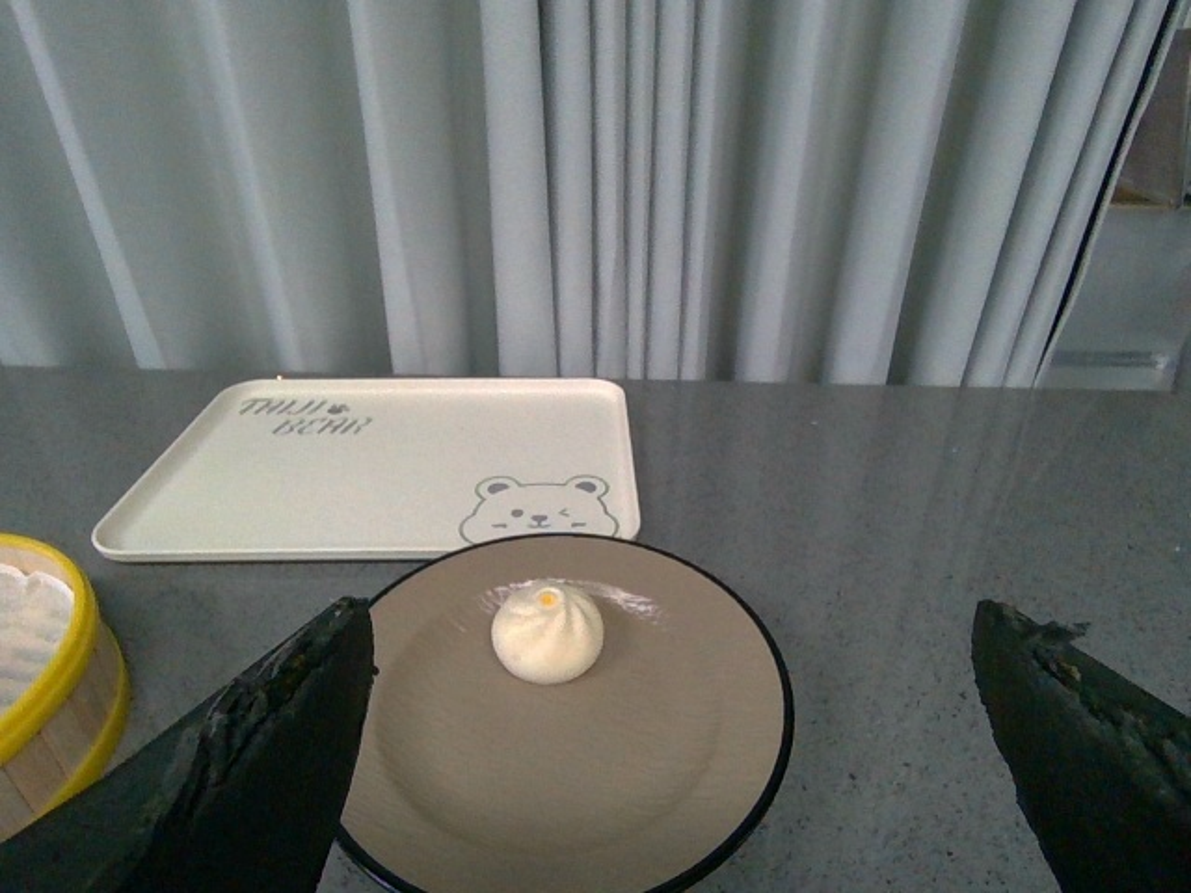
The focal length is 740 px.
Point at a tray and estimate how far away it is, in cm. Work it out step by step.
Location: (341, 469)
Edge pixels: (147, 471), (631, 466)
Size in pixels = sqrt((631 - 147)^2 + (471 - 466)^2) = 484 px
True size: about 38.1 cm
Depth = focal length * true size / size in pixels = 740 * 38.1 / 484 = 58.3 cm
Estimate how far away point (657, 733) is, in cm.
35.8
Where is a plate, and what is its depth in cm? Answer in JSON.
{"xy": [618, 780], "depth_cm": 33.7}
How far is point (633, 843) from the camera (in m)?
0.300
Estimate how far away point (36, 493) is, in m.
0.566
